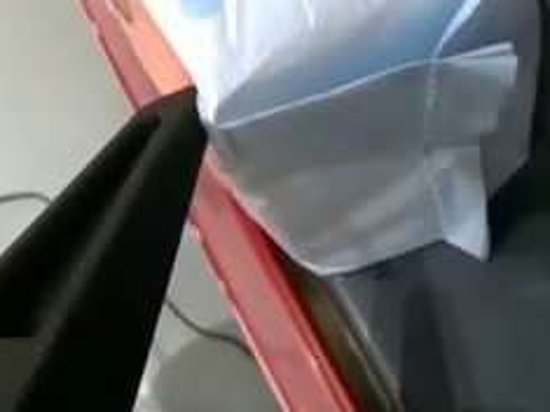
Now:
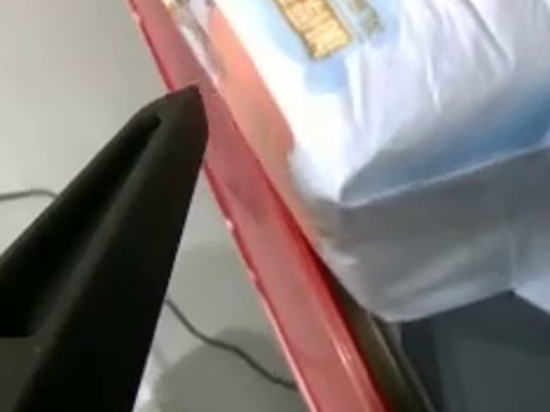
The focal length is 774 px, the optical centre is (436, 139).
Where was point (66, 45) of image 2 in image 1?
[46, 46]
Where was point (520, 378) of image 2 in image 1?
[458, 320]
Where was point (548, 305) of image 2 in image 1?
[479, 251]
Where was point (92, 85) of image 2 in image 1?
[73, 85]
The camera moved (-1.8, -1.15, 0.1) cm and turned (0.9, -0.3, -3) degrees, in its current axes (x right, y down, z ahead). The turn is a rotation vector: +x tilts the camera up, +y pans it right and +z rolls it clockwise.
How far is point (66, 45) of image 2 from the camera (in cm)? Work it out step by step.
Match in image 1: (46, 46)
Lens distortion: small
Without the rotation = (46, 46) rotated by (-0.9, 0.3, 3) degrees = (57, 38)
Parallax in x = 57 - 66 = -9 px, too small to triangulate
Depth by eye ≈ 128.5 cm
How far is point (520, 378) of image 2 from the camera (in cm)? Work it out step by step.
Match in image 1: (458, 320)
Lens distortion: small
Without the rotation = (458, 320) rotated by (-0.9, 0.3, 3) degrees = (452, 334)
Parallax in x = 452 - 520 = -68 px
Pixels from centre = 452 - 436 = 16 px
Depth = (focal length * move right - pixels from centre * move ahead) / parallax = (774 * (-1.8) - 16 * 0.1) / (-68) = (-1393.2 - 1.6) / (-68) = -1394.8 / (-68) = 20.5 cm
